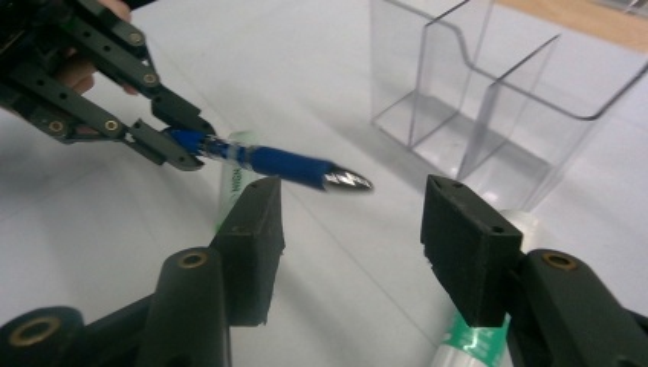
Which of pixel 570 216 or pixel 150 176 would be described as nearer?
pixel 570 216

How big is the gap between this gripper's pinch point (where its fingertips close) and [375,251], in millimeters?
96

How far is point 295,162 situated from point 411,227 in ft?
0.355

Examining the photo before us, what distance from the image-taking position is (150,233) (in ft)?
0.737

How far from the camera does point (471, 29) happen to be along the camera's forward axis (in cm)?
19.3

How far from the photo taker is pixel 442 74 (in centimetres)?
17.4

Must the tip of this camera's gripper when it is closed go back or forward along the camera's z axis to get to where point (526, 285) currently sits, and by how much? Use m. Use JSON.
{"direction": "back", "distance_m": 0.048}

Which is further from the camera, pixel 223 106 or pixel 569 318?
pixel 223 106

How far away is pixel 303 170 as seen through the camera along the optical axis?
12.4cm

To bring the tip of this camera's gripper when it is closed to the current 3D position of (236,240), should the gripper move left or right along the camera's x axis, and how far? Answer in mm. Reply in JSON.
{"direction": "left", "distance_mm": 27}

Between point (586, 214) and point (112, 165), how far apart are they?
0.336 m

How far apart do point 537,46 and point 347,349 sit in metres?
0.305

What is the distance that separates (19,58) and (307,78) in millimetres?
201

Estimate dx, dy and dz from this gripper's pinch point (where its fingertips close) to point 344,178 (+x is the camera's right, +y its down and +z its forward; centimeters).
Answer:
(-0.1, -0.8, 0.4)

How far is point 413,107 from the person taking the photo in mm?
211

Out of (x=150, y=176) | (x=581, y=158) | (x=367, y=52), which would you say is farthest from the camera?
(x=367, y=52)

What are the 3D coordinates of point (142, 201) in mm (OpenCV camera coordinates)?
(-132, 13, 242)

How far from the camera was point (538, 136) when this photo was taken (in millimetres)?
152

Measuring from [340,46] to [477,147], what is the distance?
196 millimetres

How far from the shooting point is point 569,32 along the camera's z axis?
0.302 meters

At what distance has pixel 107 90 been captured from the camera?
32.6 cm

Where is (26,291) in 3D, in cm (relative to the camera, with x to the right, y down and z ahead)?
(-18.8, 6.9, 20.9)

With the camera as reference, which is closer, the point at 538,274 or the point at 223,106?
the point at 538,274

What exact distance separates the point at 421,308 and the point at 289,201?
4.16 inches

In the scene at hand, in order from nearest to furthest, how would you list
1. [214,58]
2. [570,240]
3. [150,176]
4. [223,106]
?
[570,240]
[150,176]
[223,106]
[214,58]

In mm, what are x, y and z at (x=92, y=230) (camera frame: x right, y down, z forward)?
(-162, 33, 231)

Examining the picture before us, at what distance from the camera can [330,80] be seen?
0.300 m
